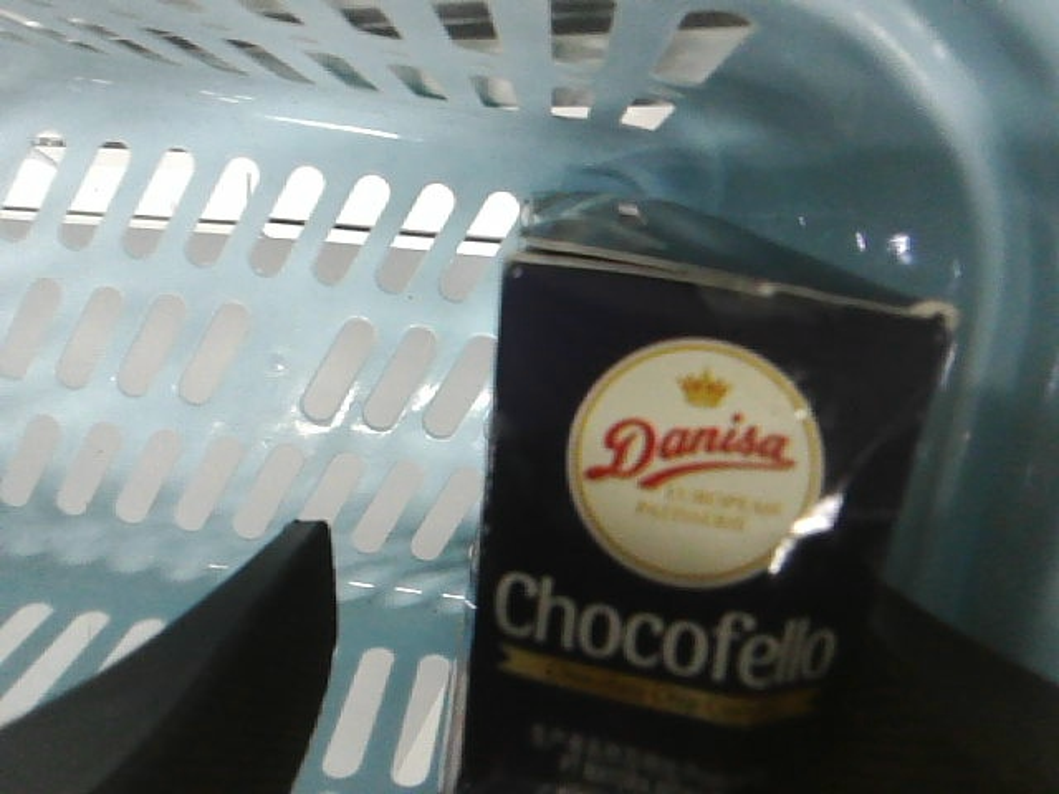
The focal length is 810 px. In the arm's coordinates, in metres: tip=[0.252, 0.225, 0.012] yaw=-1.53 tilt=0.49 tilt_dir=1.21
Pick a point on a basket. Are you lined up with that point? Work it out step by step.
Basket: at (262, 194)
Going straight down, the gripper lands at: (532, 570)
Error right in the image ≈ -0.114 m
Error up in the image ≈ 0.055 m
Image right, in the arm's axes = (cos(yaw), sin(yaw)) = (cos(-1.53), sin(-1.53)) = (0.041, -0.999)
Image up, in the arm's axes = (-sin(yaw), cos(yaw)) = (0.999, 0.041)
Move = error right · image right + error up · image up = -0.114 · (0.041, -0.999) + 0.055 · (0.999, 0.041) = (0.050, 0.116) m
New position = tip + move = (0.252, 0.225) + (0.050, 0.116) = (0.302, 0.341) m
Distance to move = √(0.050² + 0.116²) = 0.126 m
Lined up (within 0.02 m)? 0.126 ≥ 0.02, so no
